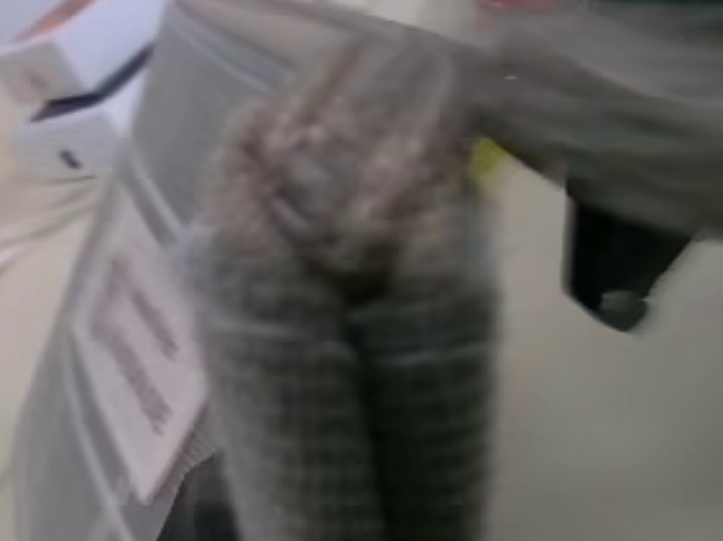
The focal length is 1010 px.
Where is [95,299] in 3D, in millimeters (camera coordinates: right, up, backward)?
(-40, -4, -149)

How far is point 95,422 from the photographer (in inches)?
5.26

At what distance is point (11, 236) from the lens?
0.41 m

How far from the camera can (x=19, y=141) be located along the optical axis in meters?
0.44

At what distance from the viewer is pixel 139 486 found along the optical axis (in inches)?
4.62

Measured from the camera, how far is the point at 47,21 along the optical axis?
1.460ft

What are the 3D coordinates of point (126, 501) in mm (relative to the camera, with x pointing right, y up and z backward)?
(-29, -28, -119)

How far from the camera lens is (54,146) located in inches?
16.61

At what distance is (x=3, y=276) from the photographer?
372 millimetres

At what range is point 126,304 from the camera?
13.8cm

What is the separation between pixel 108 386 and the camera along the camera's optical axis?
13.3 cm
